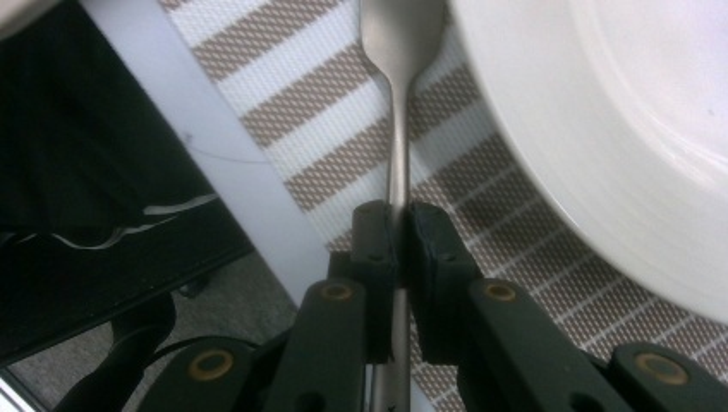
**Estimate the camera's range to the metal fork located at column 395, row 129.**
Depth: 10.9 centimeters.

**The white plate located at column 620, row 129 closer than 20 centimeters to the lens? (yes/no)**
yes

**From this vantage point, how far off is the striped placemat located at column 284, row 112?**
I'd say 11.0 centimeters.

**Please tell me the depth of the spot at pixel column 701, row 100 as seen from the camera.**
10.7 centimeters from the camera.

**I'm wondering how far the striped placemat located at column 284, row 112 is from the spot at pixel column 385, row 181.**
Around 3.6 centimeters, point to point.

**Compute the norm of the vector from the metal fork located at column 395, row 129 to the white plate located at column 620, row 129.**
Roughly 5.6 centimeters in a straight line.

